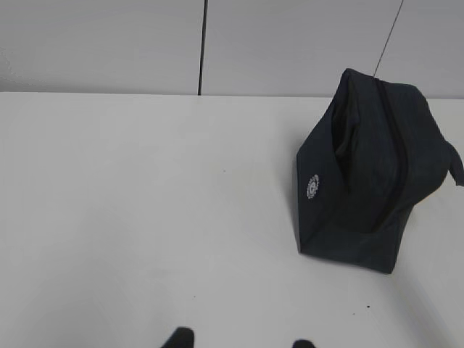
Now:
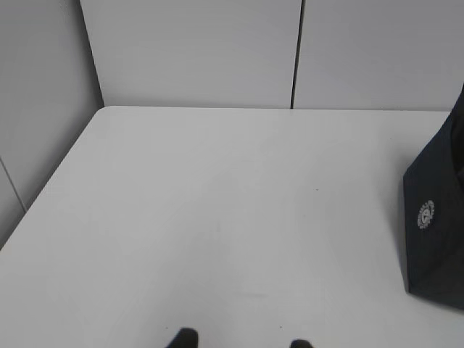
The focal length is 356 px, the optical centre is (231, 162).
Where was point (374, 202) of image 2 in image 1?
[273, 179]
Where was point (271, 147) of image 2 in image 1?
[181, 132]
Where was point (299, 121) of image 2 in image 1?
[207, 107]
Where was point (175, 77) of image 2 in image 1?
[78, 58]
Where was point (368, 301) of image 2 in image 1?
[270, 263]
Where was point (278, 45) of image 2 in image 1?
[184, 33]
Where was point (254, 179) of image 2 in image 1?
[167, 163]
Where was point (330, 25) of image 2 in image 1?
[232, 17]
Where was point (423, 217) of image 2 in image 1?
[311, 188]
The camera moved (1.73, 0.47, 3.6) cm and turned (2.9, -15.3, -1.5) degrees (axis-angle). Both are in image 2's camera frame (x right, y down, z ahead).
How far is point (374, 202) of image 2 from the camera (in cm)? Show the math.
Same point in image 1: (273, 179)
Lens distortion: small
With the camera's turn undone = (273, 179) rotated by (-2.9, 15.3, 1.5) degrees = (375, 202)
Parallax in x = 375 − 374 = 1 px, too small to triangulate
Depth by eye ≈ 55.2 cm
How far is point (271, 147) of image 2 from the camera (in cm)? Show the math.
Same point in image 1: (181, 132)
Lens distortion: small
With the camera's turn undone = (181, 132) rotated by (-2.9, 15.3, 1.5) degrees = (277, 150)
Parallax in x = 277 − 271 = 6 px, too small to triangulate
Depth by eye ≈ 67.0 cm
